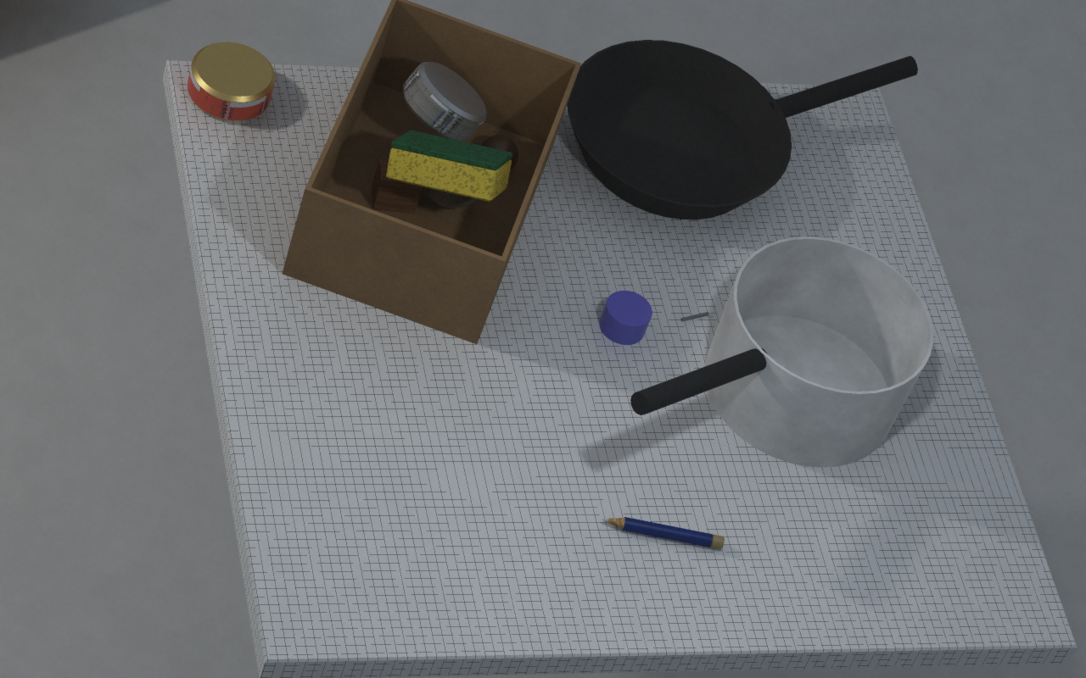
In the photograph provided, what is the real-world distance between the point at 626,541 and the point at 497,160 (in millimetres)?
396

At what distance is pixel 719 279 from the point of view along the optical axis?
328.0cm

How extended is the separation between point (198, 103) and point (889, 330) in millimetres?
723

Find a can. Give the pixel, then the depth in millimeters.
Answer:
(444,101), 3194 millimeters

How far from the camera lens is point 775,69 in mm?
4507

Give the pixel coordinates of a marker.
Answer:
(668, 532)

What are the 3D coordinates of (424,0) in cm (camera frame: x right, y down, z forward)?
(-16.1, -46.1, 442.9)

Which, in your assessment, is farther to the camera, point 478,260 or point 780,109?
point 780,109

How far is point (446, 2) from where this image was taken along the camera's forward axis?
174.64 inches

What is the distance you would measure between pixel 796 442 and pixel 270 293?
523 millimetres

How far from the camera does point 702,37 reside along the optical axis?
4.515 metres

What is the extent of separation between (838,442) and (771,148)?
406mm

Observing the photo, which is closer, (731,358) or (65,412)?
(731,358)

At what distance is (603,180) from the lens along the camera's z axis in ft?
10.875

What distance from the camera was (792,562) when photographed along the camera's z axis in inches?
120.30

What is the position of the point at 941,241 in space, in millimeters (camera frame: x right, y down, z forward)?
(533, -131, 4358)

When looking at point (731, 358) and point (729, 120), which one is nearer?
point (731, 358)

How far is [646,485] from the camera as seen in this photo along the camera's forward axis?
3076 mm

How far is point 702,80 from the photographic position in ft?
11.292
